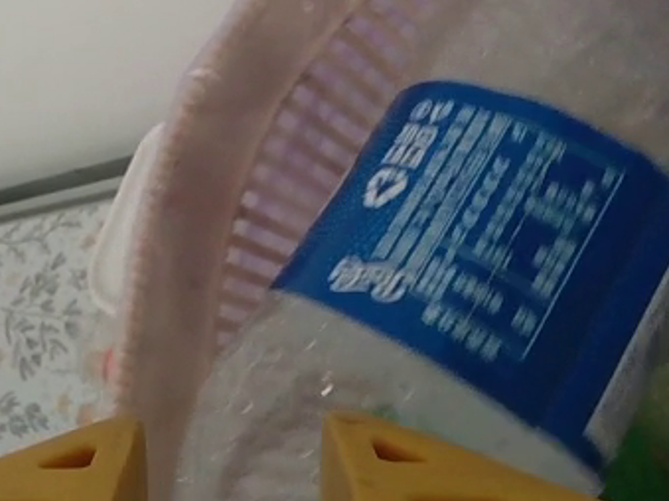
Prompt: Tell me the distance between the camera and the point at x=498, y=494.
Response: 3.0 inches

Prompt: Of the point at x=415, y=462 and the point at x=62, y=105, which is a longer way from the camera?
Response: the point at x=62, y=105

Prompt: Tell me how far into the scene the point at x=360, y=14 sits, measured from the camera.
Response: 6.3 inches

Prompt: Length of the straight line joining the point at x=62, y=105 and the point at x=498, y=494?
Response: 21.0 inches

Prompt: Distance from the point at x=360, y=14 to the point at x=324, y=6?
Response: 0.3 inches

